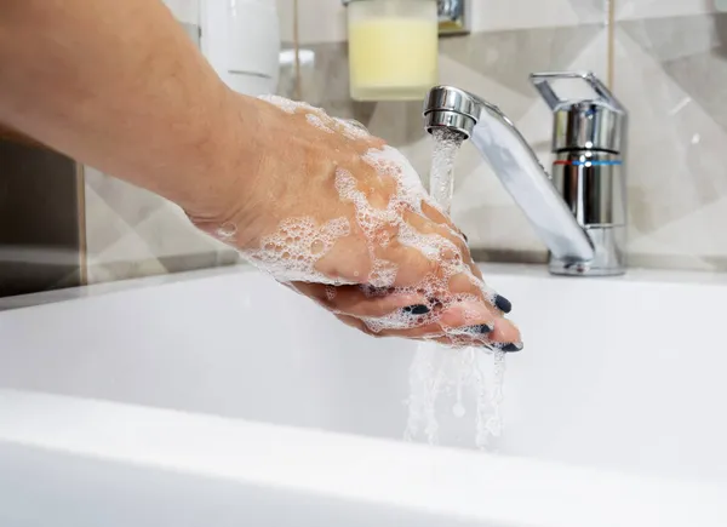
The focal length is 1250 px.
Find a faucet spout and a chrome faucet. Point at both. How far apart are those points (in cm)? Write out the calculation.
Faucet spout: pixel (511, 169), depth ~ 73.6 cm
Chrome faucet: pixel (574, 172), depth ~ 79.5 cm
Gap in the image plane ~ 4.7 cm
Depth gap = 79.5 - 73.6 = 5.9 cm
Total distance = sqrt(gap in the image plane**2 + depth gap**2) = sqrt(4.7**2 + 5.9**2) = 7.5 cm
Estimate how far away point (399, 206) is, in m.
0.603
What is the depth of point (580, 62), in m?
0.839
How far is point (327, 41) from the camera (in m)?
0.923
